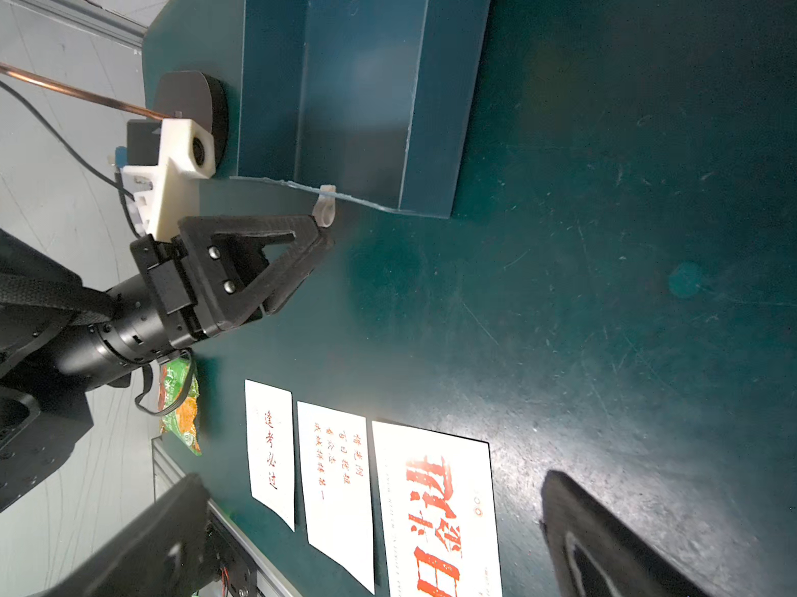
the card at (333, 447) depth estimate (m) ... 0.326
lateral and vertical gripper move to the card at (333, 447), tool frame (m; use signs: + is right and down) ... [-0.031, 0.173]
